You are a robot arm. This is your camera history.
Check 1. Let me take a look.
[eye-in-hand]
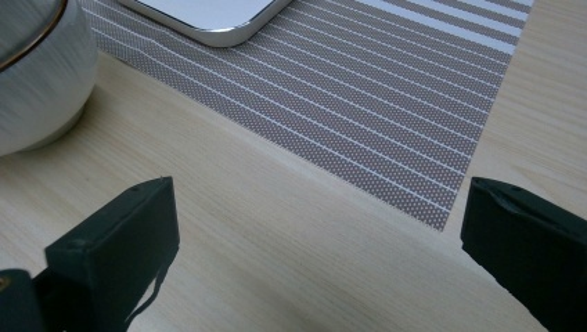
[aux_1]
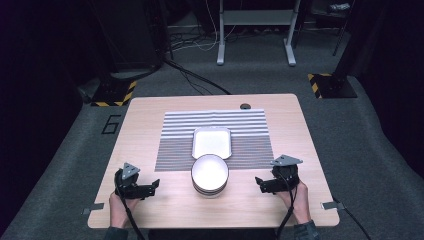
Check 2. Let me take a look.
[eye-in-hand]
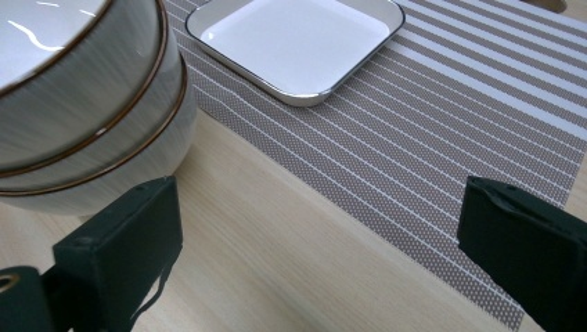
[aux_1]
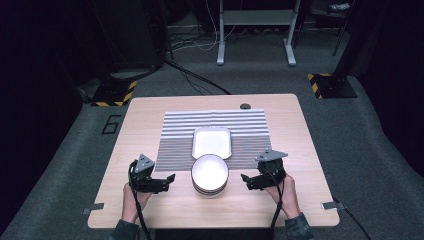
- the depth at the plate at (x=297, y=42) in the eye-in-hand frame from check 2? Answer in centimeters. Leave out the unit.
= 26.5
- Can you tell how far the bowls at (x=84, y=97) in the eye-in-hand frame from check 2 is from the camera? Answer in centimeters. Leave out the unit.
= 10.0
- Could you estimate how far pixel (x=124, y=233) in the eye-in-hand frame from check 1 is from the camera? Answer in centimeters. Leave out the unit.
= 6.4
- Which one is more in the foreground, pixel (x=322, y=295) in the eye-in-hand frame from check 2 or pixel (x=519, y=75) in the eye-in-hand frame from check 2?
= pixel (x=322, y=295) in the eye-in-hand frame from check 2
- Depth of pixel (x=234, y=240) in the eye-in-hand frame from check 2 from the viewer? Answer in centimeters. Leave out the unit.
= 17.6
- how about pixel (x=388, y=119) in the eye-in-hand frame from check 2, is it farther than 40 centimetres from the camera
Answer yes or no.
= No.
